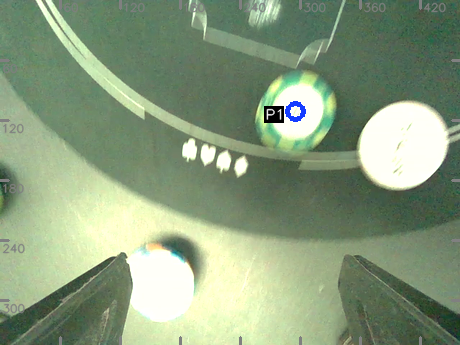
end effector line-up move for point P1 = Right by 32mm / up by 36mm
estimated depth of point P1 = 151mm
